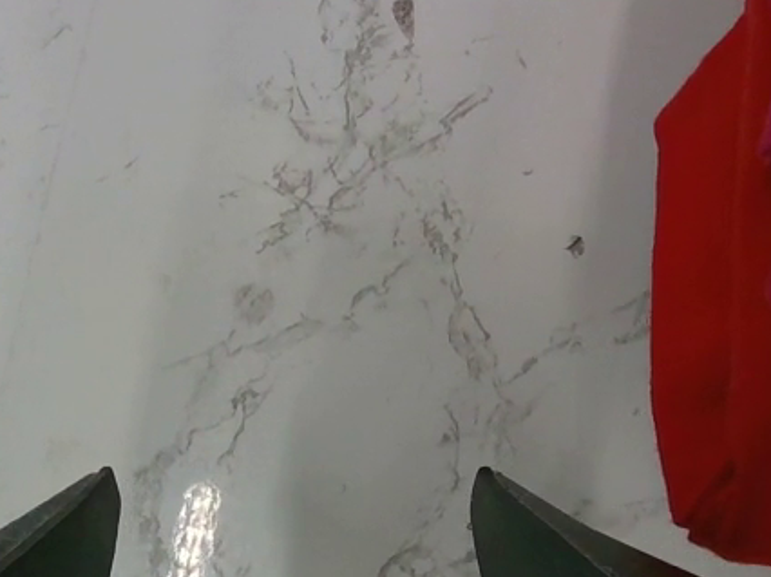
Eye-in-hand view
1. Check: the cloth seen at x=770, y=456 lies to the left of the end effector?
No
